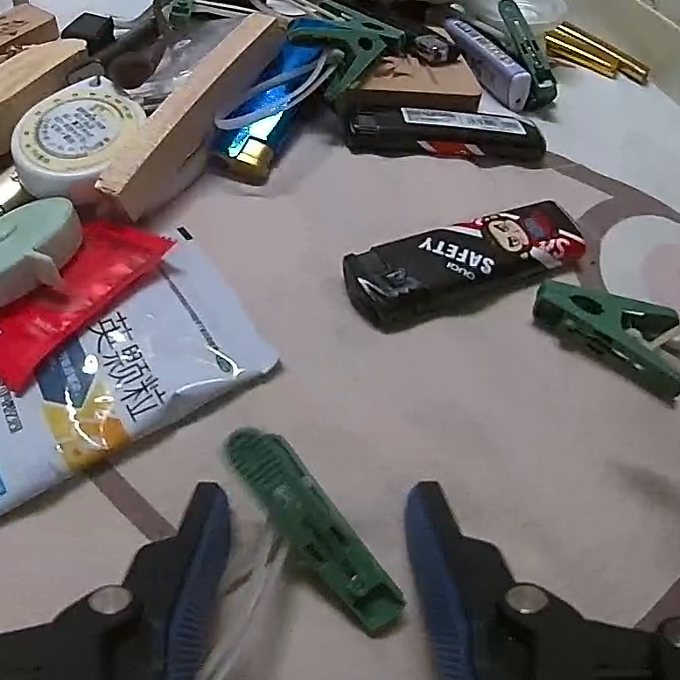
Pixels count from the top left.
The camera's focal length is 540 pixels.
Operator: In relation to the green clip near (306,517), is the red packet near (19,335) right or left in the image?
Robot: Left.
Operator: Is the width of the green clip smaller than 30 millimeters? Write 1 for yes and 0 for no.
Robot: 1
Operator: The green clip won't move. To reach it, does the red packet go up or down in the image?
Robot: Down.
